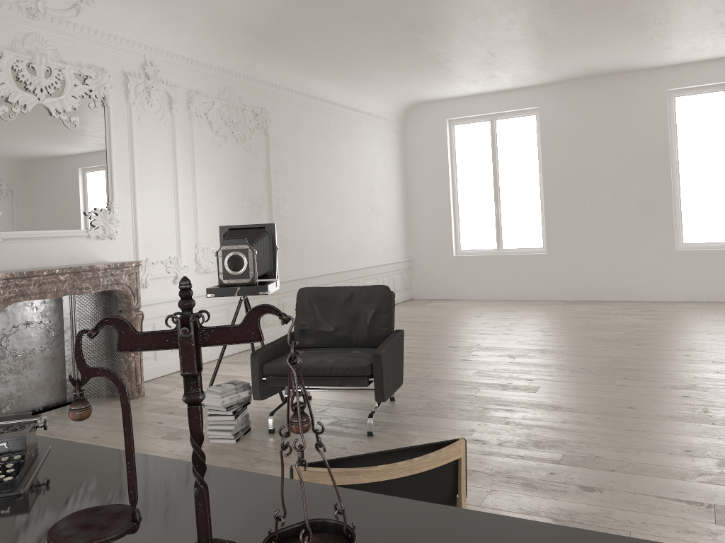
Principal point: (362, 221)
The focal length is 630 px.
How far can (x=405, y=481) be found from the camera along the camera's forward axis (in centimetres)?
190

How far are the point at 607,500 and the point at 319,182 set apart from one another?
690 cm

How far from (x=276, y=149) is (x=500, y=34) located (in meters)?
3.30

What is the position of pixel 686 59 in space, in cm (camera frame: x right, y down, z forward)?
(506, -253, 978)

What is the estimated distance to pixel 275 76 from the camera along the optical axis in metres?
8.51

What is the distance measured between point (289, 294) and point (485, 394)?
400 centimetres

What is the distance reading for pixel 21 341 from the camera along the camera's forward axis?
5.31 metres

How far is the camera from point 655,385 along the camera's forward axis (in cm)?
522

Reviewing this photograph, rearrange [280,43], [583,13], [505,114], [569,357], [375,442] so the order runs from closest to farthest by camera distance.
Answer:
[375,442] < [569,357] < [583,13] < [280,43] < [505,114]

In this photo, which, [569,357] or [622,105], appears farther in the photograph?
[622,105]

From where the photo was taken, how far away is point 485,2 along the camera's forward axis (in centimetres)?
678

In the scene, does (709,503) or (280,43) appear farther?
(280,43)

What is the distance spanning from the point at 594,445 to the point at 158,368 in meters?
4.36

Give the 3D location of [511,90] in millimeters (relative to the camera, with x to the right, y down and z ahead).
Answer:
(2709, -2391, 11378)

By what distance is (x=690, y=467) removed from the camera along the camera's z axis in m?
3.51

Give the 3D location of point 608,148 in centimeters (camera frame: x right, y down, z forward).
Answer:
(417, -125, 1062)

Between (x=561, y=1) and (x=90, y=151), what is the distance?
5.16 meters

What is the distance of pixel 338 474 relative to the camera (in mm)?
1769

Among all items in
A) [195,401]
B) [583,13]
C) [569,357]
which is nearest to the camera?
[195,401]

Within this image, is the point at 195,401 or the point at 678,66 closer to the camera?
the point at 195,401

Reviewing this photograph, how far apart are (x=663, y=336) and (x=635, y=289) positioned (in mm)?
3368

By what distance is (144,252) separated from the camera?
6399mm

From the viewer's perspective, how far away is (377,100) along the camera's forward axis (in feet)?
36.3
